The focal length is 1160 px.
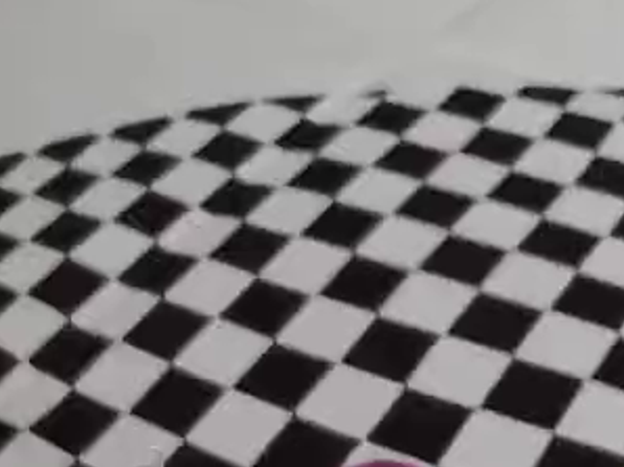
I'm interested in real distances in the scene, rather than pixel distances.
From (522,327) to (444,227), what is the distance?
0.051 m

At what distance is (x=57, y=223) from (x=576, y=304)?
17.0cm

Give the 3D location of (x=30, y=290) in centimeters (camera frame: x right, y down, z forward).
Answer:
(-8.8, 1.6, 33.8)

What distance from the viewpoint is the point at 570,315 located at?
11.71 inches

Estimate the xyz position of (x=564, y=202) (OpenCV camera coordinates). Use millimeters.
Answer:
(76, -10, 341)

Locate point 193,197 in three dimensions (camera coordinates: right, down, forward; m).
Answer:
(-0.039, -0.012, 0.367)

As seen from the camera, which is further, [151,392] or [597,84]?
[597,84]

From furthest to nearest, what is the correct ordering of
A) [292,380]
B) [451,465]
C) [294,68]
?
[294,68]
[292,380]
[451,465]

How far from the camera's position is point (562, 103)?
15.35 inches

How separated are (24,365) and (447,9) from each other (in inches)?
9.37

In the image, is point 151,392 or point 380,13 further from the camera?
point 380,13

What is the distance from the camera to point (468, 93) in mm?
401

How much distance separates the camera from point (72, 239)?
0.357 m

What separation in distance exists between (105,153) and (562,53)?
6.80 inches

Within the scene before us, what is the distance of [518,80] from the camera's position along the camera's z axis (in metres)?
0.406

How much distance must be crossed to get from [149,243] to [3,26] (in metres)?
0.214

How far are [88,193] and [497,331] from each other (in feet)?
0.505

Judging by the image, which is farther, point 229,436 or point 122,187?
point 122,187

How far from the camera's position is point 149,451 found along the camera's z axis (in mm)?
278

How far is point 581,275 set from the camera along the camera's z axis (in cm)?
31.2

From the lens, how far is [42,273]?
0.344 meters

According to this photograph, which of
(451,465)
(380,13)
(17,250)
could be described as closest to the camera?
(451,465)

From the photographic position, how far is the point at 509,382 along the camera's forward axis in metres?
0.280
